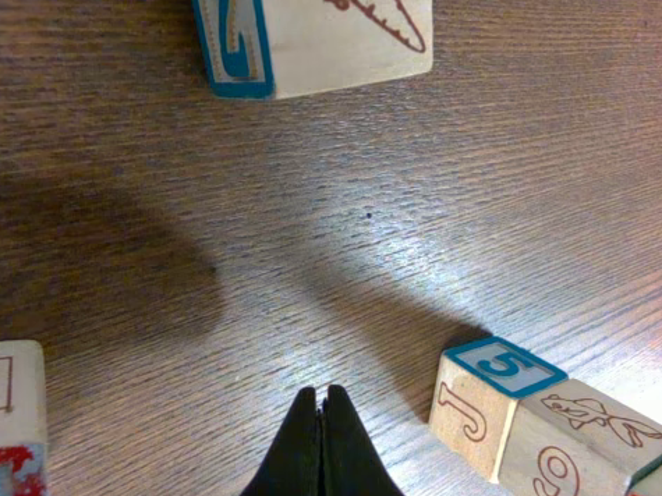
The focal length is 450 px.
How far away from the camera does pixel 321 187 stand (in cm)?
10.9

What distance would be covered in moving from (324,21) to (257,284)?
0.061 metres

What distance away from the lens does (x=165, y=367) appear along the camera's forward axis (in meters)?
0.100

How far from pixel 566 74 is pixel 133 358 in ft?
0.495

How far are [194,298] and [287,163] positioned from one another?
1.43 inches

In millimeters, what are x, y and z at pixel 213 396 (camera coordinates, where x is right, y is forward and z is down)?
(-28, 109, 36)

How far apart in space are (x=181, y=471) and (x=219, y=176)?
73 millimetres

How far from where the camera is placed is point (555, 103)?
0.147 metres

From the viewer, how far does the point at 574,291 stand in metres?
0.190

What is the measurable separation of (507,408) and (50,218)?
124mm

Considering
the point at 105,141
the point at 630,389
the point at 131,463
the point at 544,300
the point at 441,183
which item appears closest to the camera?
the point at 105,141

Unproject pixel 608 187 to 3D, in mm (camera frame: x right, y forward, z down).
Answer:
(110, 180, -24)

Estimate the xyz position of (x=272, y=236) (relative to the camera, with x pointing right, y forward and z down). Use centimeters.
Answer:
(-1.4, 10.5, -0.3)

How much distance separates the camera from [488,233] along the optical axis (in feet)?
0.484

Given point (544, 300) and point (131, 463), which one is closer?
point (131, 463)

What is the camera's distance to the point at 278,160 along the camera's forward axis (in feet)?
0.329

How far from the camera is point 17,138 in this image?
2.92 inches

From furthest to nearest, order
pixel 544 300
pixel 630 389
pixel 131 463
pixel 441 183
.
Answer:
pixel 630 389, pixel 544 300, pixel 441 183, pixel 131 463

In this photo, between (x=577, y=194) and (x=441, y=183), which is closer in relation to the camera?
(x=441, y=183)

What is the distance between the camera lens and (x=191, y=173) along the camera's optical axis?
91mm

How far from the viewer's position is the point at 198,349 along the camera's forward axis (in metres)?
0.103

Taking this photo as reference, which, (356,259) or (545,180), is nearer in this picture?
(356,259)

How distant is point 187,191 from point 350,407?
0.053 meters
